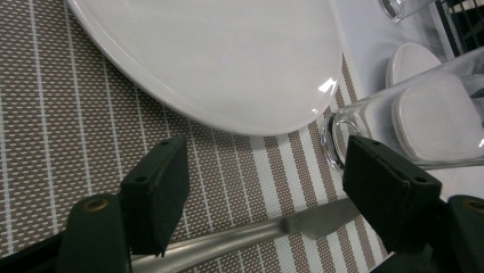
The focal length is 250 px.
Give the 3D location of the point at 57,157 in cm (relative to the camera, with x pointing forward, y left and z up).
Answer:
(10.3, 7.8, -0.9)

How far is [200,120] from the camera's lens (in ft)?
0.400

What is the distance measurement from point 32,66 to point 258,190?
0.128 m

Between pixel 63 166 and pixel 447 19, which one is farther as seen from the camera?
pixel 447 19

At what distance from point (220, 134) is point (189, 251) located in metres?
0.065

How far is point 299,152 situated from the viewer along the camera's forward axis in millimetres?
180

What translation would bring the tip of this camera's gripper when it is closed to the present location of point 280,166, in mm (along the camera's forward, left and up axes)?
(53, -16, -13)

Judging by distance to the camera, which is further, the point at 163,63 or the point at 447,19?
the point at 447,19

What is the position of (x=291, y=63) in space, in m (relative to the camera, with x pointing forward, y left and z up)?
(0.195, -0.039, 0.058)

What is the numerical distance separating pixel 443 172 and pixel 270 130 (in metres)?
0.266

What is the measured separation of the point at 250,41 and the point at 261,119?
0.217ft

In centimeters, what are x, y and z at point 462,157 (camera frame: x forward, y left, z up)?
(12.9, -11.6, -1.1)

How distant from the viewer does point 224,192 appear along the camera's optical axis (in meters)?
0.140

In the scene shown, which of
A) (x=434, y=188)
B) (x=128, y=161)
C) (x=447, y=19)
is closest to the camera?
(x=434, y=188)

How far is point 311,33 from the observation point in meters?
0.213

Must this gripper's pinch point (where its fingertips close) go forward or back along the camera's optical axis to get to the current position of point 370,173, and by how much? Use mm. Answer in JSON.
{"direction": "back", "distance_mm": 31}

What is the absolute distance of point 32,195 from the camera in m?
0.096

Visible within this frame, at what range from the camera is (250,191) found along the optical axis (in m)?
0.149

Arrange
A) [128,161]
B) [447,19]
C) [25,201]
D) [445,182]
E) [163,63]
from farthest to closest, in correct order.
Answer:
[447,19]
[445,182]
[163,63]
[128,161]
[25,201]

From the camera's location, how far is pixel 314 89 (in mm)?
188

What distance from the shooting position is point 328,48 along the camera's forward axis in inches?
8.24

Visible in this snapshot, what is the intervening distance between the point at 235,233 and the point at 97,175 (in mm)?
74

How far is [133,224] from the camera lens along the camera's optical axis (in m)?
0.066

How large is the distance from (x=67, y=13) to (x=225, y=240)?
0.456 feet

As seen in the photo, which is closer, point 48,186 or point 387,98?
point 48,186

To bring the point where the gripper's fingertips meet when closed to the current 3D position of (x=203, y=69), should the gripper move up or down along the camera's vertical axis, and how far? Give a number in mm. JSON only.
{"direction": "up", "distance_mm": 48}

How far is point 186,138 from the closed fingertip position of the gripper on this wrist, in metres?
0.047
